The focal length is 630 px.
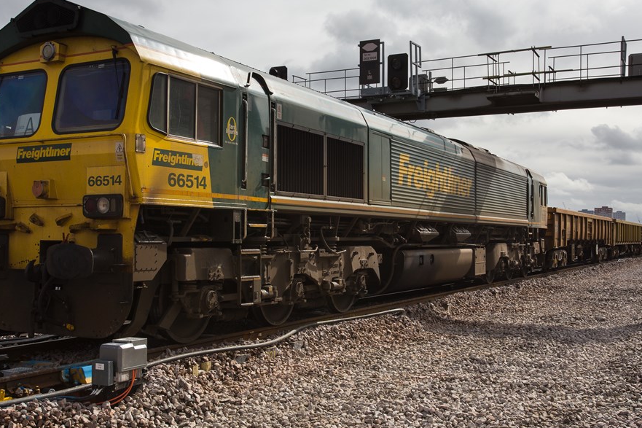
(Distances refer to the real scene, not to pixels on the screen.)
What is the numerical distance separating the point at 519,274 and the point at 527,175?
11.3 ft

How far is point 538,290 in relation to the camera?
17698 millimetres

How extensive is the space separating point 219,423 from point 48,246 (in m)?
3.01

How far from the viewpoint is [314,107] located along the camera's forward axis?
9937 mm

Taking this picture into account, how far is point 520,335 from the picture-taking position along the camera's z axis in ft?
33.5

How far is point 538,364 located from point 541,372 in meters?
0.44

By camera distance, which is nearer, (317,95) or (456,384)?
(456,384)

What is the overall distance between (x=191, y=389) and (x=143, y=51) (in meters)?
3.64

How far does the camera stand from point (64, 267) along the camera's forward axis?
6.23m

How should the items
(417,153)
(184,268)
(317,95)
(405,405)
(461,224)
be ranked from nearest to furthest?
1. (405,405)
2. (184,268)
3. (317,95)
4. (417,153)
5. (461,224)

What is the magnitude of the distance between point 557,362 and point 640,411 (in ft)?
7.30

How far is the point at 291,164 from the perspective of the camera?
30.3 feet

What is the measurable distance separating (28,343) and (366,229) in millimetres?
5921

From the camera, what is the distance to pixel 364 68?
1817 centimetres

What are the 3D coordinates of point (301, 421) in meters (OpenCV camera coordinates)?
(-0.17, 1.83, 5.57)

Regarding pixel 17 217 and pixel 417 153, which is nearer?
pixel 17 217

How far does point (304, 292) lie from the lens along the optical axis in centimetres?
971

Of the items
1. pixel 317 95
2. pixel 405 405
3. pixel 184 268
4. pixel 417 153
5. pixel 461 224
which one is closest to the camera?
pixel 405 405

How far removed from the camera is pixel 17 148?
7.40 m

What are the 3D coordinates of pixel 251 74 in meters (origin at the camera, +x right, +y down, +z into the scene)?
(-0.96, -1.92, 8.66)

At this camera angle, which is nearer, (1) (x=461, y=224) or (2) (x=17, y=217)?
(2) (x=17, y=217)

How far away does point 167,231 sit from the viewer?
7.35 m

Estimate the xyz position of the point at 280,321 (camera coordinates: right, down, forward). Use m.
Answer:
(-0.62, 1.62, 9.48)
